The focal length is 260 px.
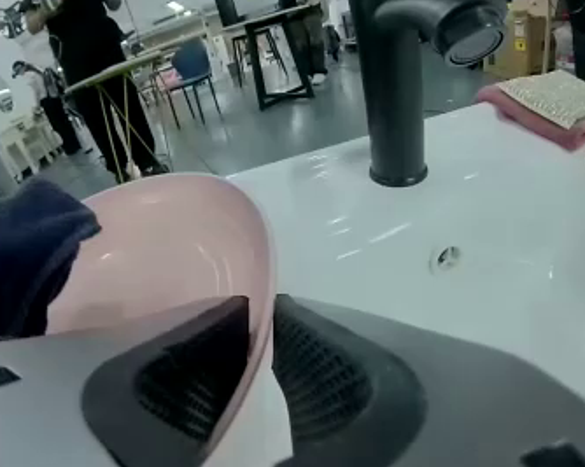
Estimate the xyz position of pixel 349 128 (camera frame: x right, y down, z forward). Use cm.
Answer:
(34.6, -60.1, 146.4)

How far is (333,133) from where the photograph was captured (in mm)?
1455

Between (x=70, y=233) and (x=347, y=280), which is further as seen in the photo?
(x=347, y=280)

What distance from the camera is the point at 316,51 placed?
2.135 m

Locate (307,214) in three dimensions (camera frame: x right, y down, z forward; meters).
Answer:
(0.011, -0.014, 0.193)

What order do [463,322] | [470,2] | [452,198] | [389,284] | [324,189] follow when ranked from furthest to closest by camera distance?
[324,189], [452,198], [389,284], [463,322], [470,2]

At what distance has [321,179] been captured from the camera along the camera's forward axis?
0.699 ft

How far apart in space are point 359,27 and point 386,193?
115mm

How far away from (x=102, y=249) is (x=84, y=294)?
39 millimetres

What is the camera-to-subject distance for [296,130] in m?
1.605

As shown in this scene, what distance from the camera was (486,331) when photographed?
0.389 ft

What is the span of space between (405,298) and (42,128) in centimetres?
403.5

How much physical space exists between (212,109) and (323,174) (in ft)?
8.821

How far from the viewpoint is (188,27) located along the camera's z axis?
10.088 feet

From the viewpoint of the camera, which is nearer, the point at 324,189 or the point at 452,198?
the point at 452,198

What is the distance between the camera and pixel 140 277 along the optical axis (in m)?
0.177

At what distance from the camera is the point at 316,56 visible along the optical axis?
2.167 meters

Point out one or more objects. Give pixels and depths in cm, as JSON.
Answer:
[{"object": "plate", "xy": [163, 242], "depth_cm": 18.5}]
